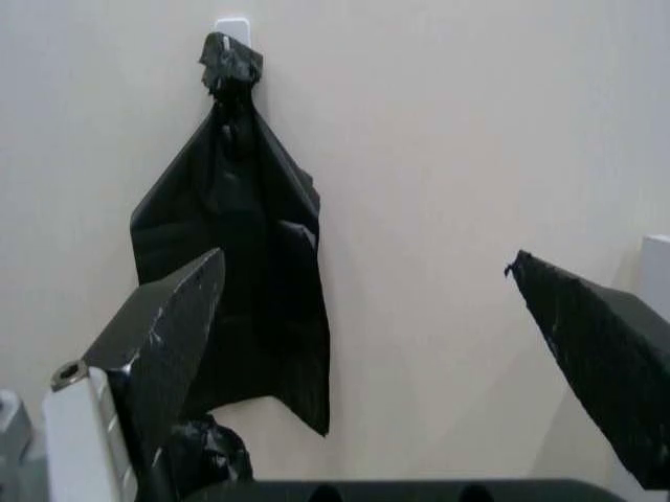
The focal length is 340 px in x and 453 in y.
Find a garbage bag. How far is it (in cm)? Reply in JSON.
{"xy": [233, 194], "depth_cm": 50.0}
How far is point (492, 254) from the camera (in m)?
0.521
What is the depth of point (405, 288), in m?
0.534
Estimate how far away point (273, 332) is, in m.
0.530
